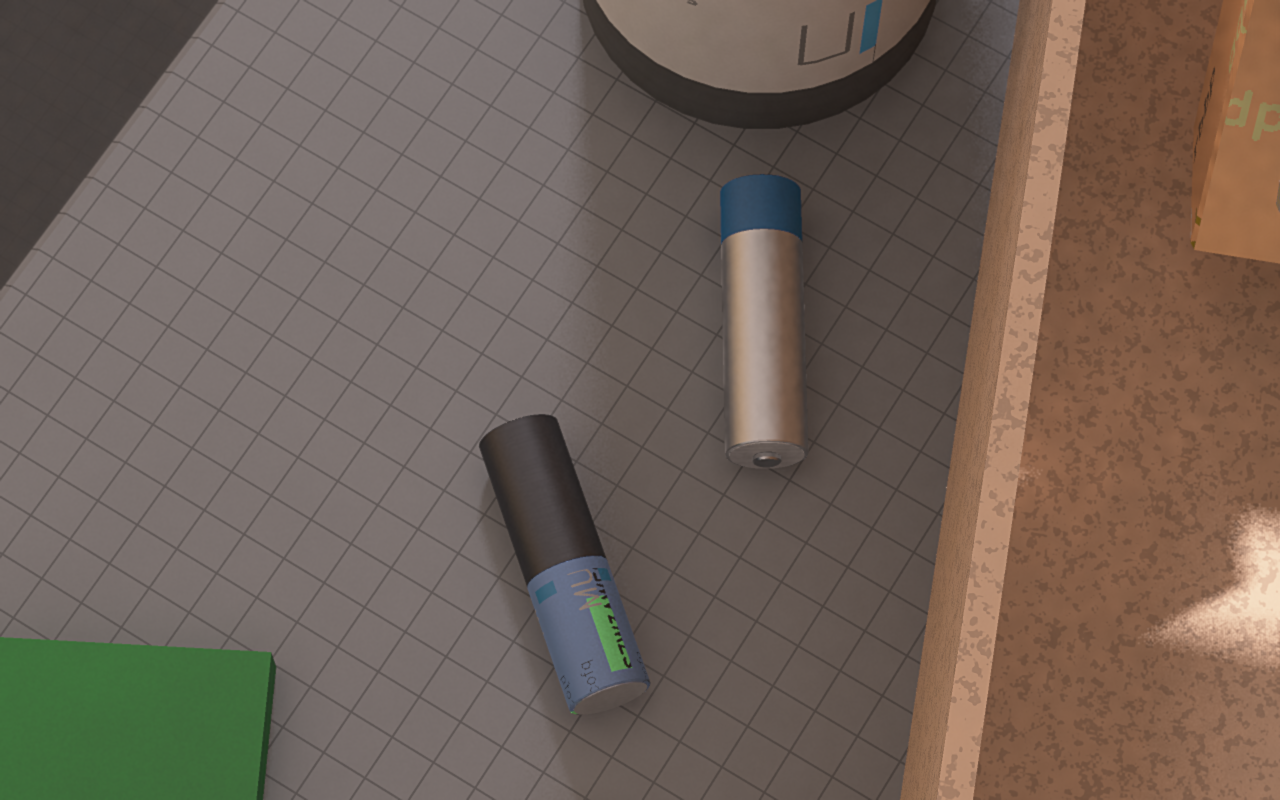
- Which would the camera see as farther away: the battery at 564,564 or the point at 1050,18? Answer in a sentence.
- Of the pair the battery at 564,564 and the point at 1050,18, the one farther out is the battery at 564,564.
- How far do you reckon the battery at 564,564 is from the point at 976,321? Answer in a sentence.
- Between the battery at 564,564 and the point at 976,321, the distance is 81 millimeters.
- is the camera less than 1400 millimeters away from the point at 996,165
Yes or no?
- Yes.
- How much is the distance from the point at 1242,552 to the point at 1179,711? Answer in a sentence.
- The point at 1179,711 lies at a distance from the point at 1242,552 of about 31 millimeters.
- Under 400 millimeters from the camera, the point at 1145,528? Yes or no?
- No.
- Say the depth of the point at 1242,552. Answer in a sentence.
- Looking through the camera, the point at 1242,552 is about 561 millimeters away.
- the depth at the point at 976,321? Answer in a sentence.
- From the lens, the point at 976,321 is about 556 millimeters away.
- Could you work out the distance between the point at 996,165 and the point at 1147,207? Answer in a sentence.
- The point at 996,165 and the point at 1147,207 are 28 millimeters apart.
